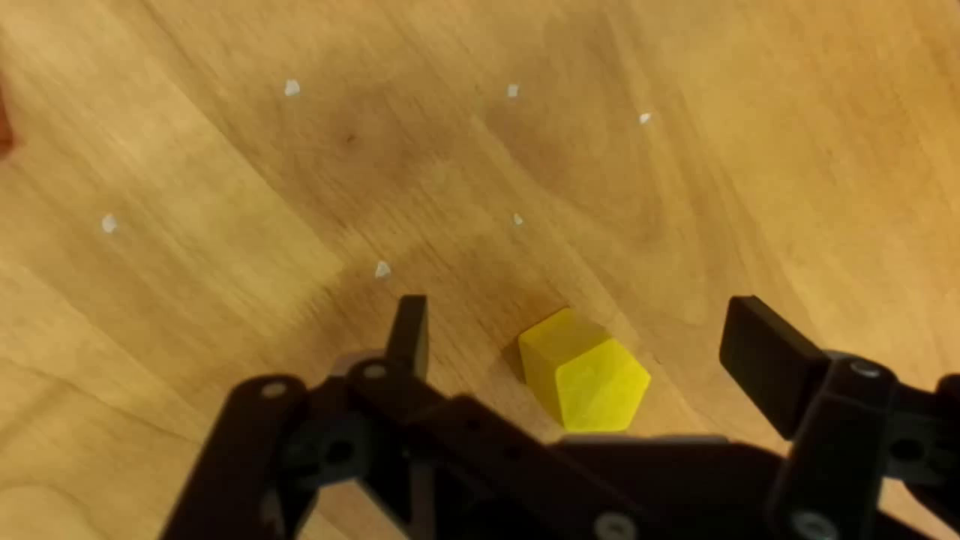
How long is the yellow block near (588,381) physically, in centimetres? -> 5.4 cm
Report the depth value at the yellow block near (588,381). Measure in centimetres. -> 20.6 cm
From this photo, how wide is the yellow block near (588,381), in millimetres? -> 38 mm
